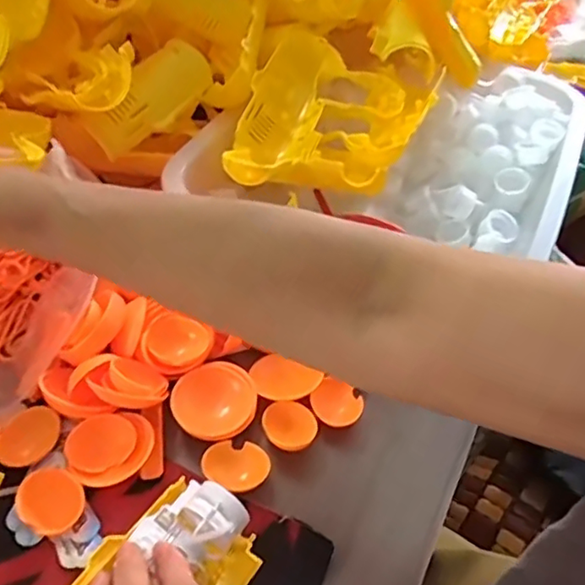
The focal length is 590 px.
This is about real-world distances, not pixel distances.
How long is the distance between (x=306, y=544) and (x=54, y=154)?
0.307 metres

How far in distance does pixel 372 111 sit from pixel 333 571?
1.232 ft

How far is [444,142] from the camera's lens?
542 millimetres

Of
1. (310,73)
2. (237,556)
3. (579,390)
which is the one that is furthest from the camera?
(310,73)

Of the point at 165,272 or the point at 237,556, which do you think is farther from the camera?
the point at 237,556

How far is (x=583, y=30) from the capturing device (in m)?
0.806

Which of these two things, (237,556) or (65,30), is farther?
(65,30)

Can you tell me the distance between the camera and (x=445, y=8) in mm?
556

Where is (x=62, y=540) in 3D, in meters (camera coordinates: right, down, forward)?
(-0.138, 0.149, 0.352)

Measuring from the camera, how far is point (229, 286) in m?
0.271

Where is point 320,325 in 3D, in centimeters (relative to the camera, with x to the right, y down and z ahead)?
(1.3, 1.5, 26.7)

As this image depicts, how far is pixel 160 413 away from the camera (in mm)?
402

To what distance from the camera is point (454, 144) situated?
54.5cm

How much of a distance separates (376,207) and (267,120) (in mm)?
125

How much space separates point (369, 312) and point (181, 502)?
0.551 feet

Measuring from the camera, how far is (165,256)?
27.1cm

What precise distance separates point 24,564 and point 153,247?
21.5cm

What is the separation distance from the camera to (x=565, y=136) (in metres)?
0.541

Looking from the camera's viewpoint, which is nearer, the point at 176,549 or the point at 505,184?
the point at 176,549

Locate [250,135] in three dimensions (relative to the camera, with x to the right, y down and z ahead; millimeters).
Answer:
(-36, -134, 502)

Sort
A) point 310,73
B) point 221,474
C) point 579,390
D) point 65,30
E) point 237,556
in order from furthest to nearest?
point 310,73 > point 65,30 > point 221,474 > point 237,556 > point 579,390

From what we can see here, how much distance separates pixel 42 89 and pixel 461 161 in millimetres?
358

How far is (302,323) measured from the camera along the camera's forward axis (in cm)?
27.0
